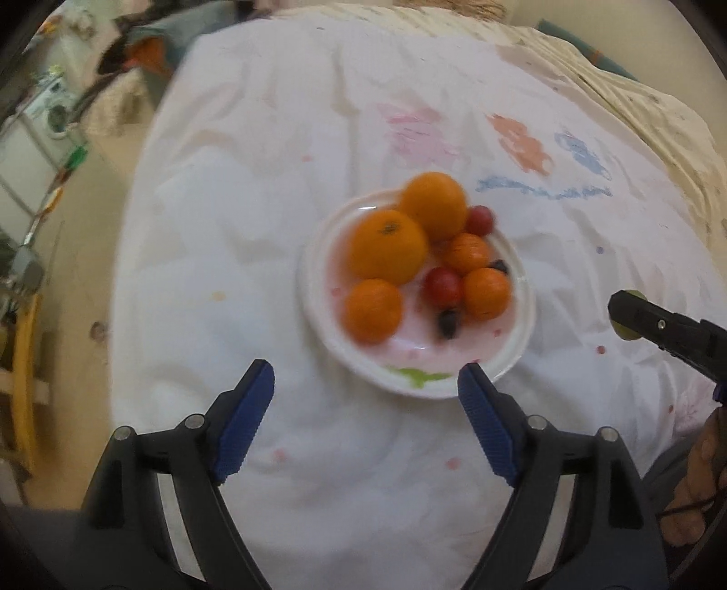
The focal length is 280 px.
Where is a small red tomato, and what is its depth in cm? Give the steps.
Pixel: (443, 283)
Opposite edges: (443, 267), (443, 309)
Size in pixels = 309 - 267 = 42 px
Physical size ≈ 3.4 cm
Depth = focal length × physical size / size in pixels = 280 × 3.4 / 42 = 22.7 cm
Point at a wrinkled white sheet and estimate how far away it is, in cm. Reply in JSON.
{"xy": [362, 486], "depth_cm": 16.2}
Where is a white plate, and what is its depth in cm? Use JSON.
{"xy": [417, 363], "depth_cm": 20.5}
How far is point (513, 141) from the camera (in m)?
0.333
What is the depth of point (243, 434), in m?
0.078
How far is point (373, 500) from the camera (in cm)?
15.5
